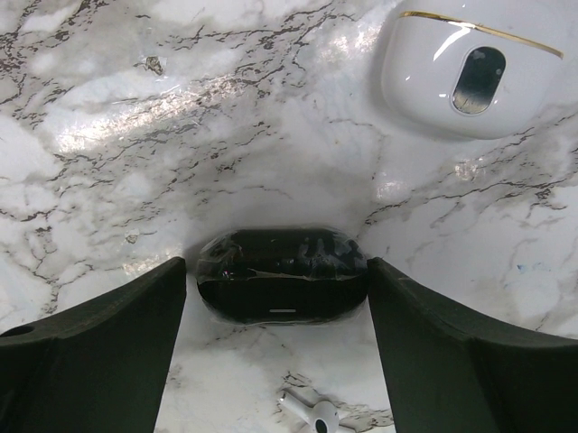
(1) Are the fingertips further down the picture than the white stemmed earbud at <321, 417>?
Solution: No
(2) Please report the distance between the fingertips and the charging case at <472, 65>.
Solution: Approx. 100 millimetres
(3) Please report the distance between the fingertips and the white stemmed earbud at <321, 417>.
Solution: Approx. 78 millimetres
